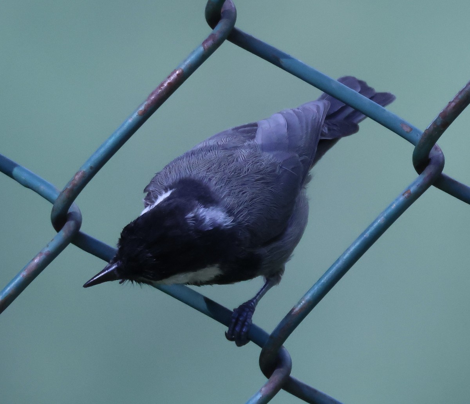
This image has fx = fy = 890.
Camera-to-bird at (233, 202) range? [cm] Spell it out.

nineteen centimetres

